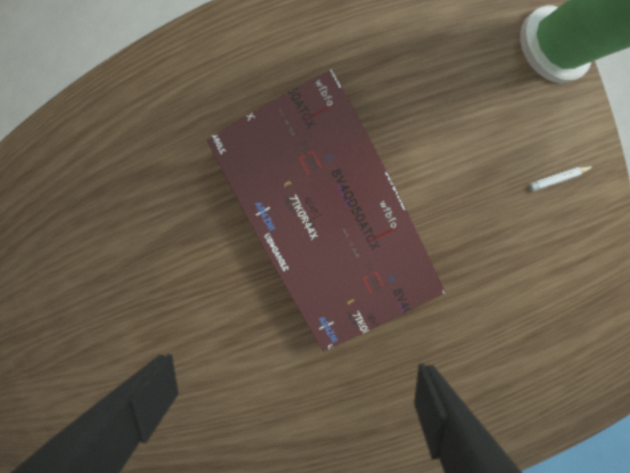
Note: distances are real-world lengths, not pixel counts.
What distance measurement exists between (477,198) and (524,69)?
0.158 meters

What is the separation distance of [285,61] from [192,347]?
0.343 m

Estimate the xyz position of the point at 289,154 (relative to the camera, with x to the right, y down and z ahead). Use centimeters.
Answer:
(-2.5, -7.7, 35.2)

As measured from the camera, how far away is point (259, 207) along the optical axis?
0.363 meters

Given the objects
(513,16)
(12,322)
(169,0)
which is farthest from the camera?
(169,0)

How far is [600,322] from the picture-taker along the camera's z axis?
1.260ft

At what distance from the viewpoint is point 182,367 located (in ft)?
1.441

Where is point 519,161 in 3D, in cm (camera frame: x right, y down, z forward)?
(21.9, -8.2, 36.5)

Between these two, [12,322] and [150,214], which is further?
[12,322]

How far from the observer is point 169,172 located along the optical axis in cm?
40.0

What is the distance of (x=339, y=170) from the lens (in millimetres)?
350

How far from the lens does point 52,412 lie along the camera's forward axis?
48.5 cm

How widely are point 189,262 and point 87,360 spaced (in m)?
0.237

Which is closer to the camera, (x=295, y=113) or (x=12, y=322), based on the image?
(x=295, y=113)

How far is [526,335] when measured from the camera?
0.395 m

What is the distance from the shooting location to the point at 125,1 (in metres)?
0.953

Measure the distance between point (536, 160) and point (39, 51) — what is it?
150.3 cm
